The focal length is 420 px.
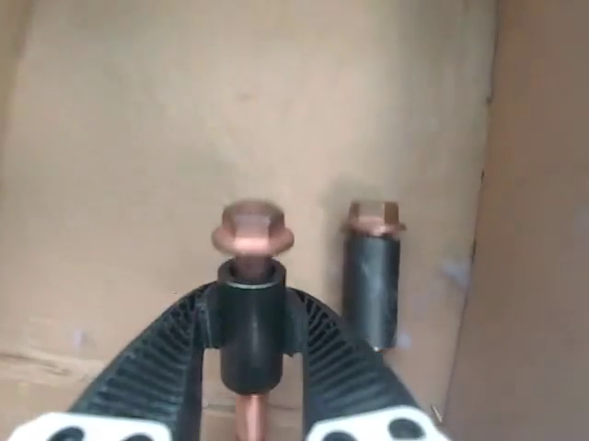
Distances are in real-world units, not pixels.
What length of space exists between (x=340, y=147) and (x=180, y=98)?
6.6 cm

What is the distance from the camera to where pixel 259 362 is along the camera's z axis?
11.5 cm

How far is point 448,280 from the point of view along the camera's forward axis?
149 millimetres

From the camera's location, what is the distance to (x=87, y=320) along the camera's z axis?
16.4 centimetres

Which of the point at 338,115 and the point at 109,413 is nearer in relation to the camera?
the point at 109,413

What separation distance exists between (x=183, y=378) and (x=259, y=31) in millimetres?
131

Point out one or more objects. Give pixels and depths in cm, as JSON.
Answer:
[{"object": "brown cardboard box", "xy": [137, 139], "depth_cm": 16.7}, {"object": "black cylindrical sleeve", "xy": [249, 345], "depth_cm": 11.3}, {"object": "copper hex-head bolt", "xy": [251, 229], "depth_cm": 10.8}]

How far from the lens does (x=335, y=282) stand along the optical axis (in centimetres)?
15.4

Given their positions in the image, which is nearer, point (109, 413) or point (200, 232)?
point (109, 413)

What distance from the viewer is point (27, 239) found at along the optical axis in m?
0.170

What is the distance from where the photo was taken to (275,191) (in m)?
0.159

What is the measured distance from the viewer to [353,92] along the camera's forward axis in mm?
158

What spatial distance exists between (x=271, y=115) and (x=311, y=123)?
0.016 meters

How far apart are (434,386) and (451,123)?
0.094 m

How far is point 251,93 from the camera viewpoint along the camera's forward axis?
0.535 feet

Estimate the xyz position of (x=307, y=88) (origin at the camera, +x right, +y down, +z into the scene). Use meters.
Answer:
(0.008, -0.049, 0.160)

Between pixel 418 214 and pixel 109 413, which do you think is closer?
pixel 109 413

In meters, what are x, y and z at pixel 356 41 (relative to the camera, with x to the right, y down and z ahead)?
(0.026, -0.066, 0.159)
